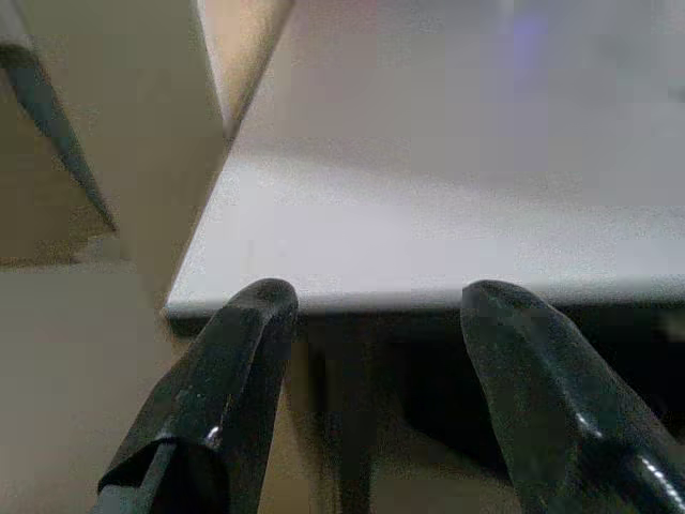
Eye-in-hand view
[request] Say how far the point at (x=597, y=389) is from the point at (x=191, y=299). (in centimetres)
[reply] 15.4 cm
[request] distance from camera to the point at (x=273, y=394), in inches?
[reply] 3.1 in
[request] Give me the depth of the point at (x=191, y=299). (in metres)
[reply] 0.179 m
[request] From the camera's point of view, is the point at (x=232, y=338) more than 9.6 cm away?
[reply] no
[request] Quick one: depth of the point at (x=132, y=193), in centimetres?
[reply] 30.8 cm
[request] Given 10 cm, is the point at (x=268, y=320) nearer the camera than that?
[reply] yes
